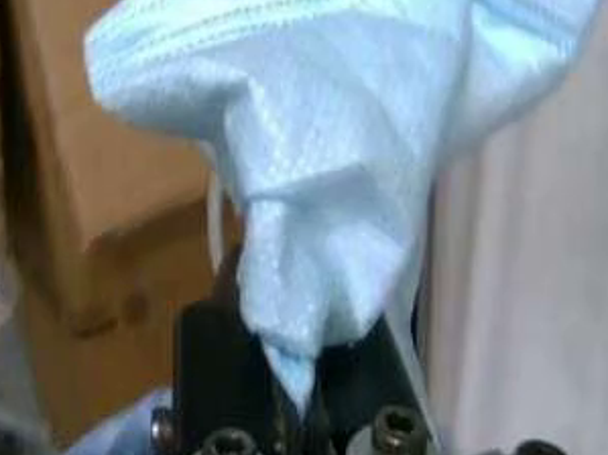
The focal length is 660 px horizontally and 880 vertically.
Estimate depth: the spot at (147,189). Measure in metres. 0.444 m.
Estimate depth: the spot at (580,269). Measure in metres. 0.509 m.
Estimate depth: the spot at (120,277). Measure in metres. 0.516 m.
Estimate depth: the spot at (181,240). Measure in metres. 0.560 m.
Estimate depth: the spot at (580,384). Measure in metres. 0.537 m.
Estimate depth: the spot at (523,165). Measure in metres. 0.501 m.
